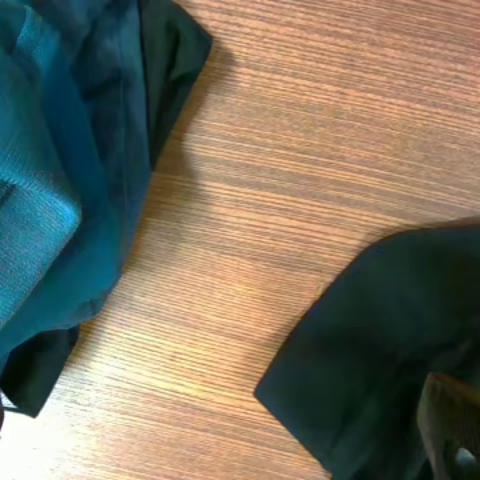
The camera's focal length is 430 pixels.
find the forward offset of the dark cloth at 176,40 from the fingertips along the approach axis approx. 16.5 centimetres
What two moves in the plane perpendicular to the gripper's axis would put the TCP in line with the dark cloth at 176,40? 1.8 centimetres to the left; 6.7 centimetres up
